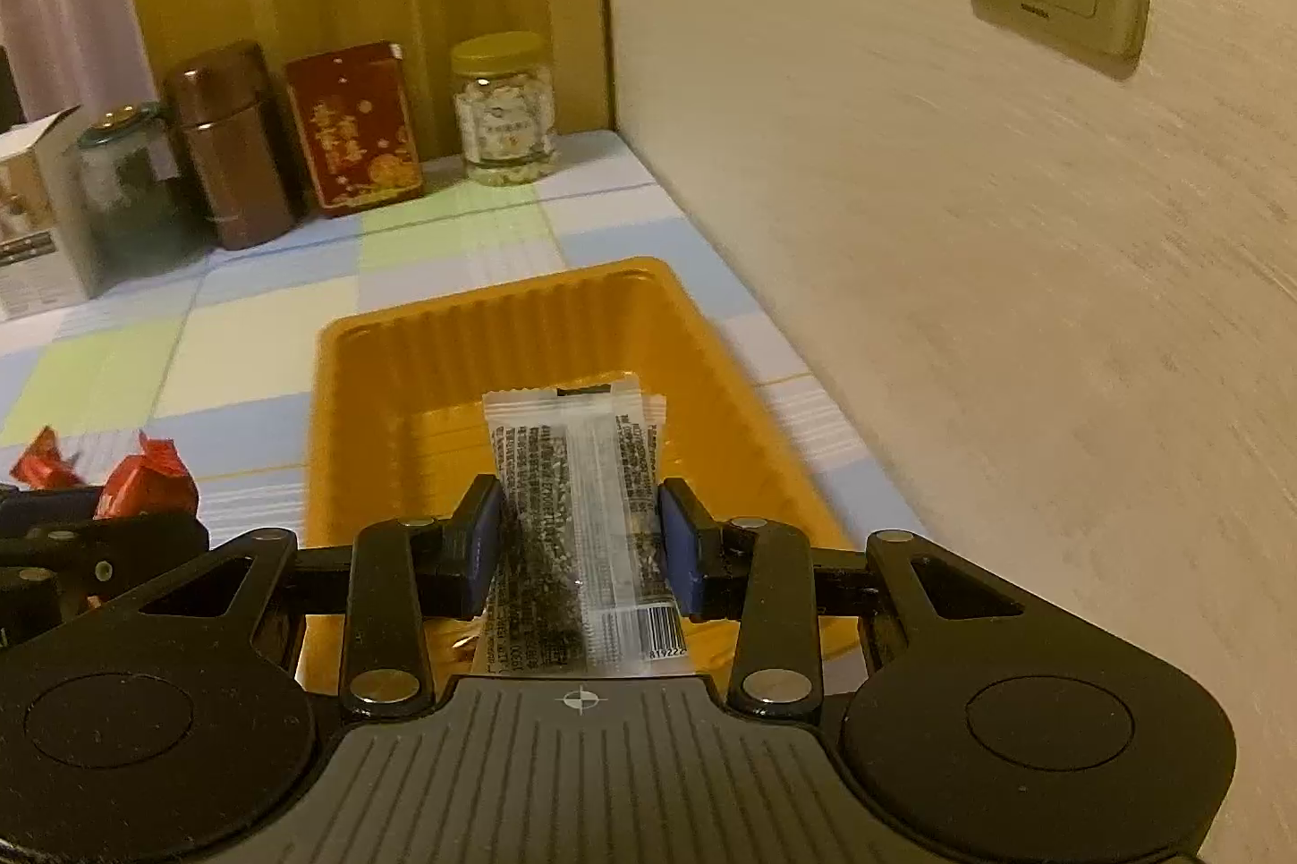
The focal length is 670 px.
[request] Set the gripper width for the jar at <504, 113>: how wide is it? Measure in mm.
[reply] 95 millimetres
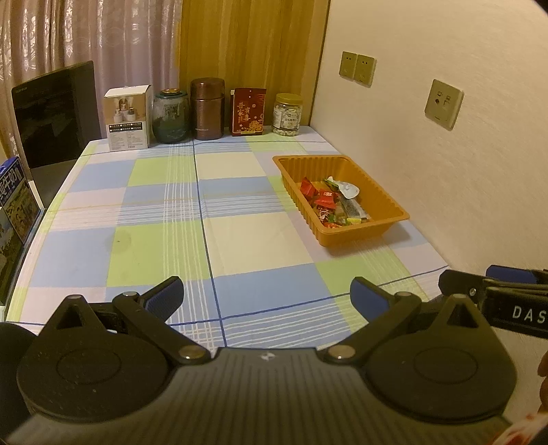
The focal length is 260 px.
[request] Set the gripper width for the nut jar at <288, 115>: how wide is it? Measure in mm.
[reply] 96 millimetres
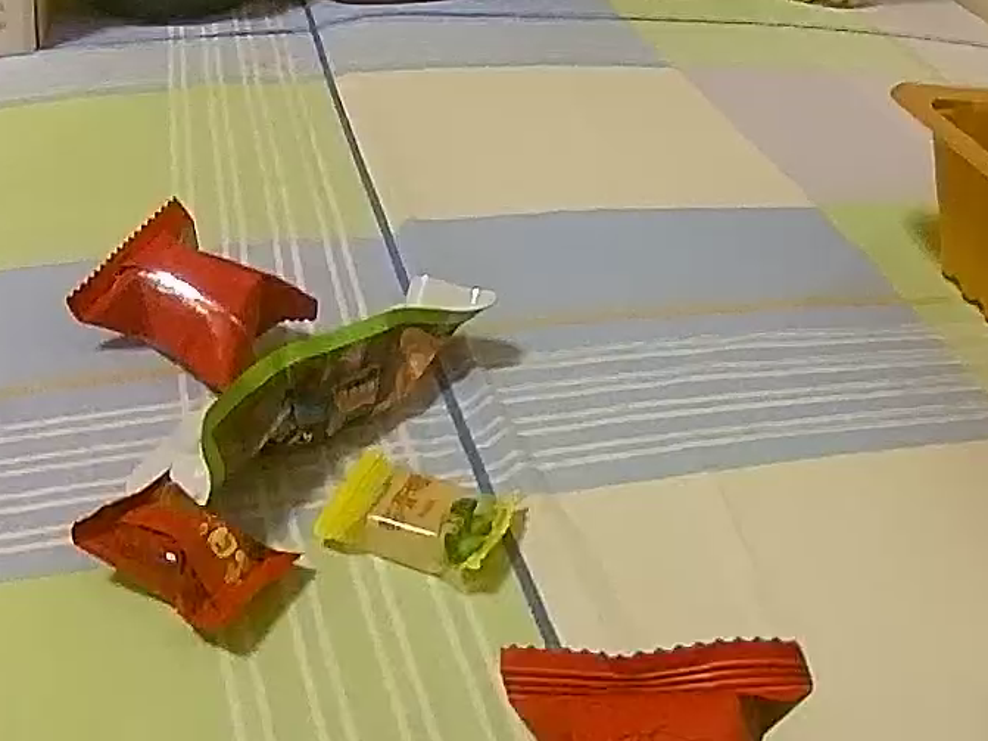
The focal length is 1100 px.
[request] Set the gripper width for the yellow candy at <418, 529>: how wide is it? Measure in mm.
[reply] 24 millimetres
